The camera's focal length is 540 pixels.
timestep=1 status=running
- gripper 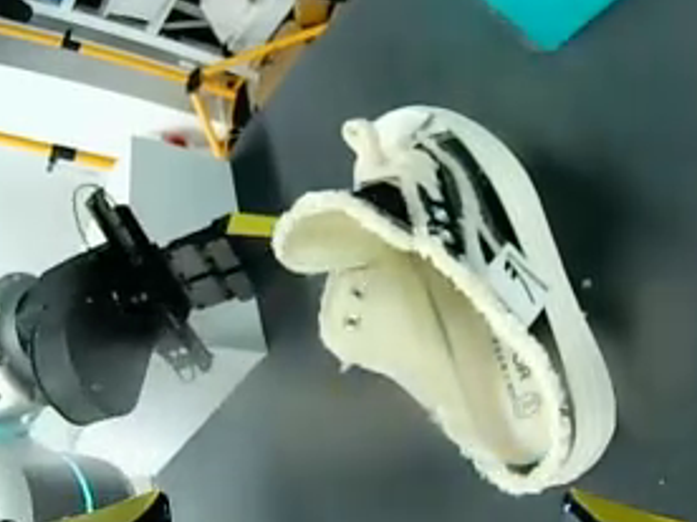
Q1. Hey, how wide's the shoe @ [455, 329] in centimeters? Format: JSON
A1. {"result_cm": 12.6}

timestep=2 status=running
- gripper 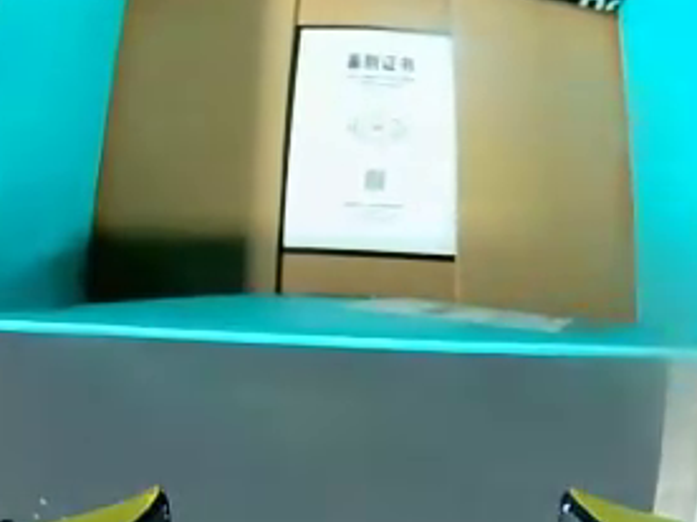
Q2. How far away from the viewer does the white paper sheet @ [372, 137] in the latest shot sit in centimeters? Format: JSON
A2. {"result_cm": 35.0}

